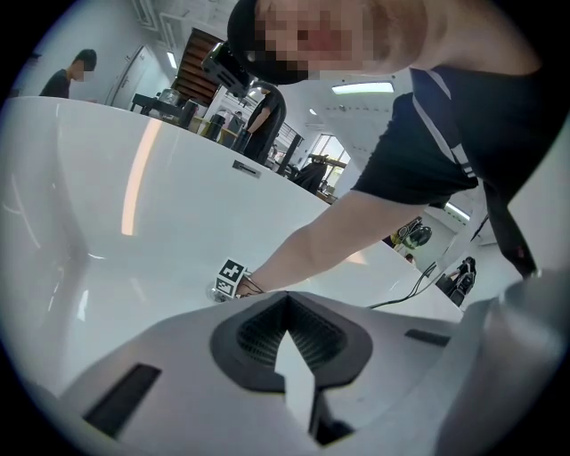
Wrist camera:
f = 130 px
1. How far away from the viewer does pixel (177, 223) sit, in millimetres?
380 millimetres
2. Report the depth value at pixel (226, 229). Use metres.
0.493 metres
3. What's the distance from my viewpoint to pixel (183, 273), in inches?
16.2 inches
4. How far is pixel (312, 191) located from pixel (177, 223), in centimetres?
145.6 centimetres
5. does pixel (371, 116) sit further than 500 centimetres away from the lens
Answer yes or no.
no
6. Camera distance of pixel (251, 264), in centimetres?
60.3 centimetres
